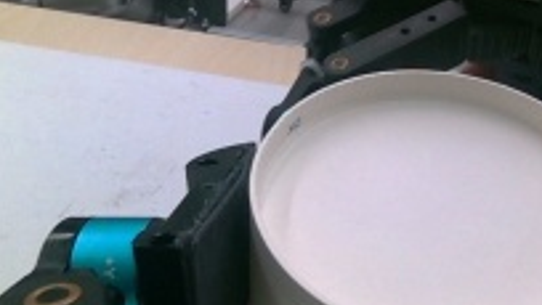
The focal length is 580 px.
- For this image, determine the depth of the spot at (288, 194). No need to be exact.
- 9 centimeters.
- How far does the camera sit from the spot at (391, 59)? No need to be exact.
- 17 centimeters.
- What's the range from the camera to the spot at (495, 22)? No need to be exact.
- 17 centimeters.
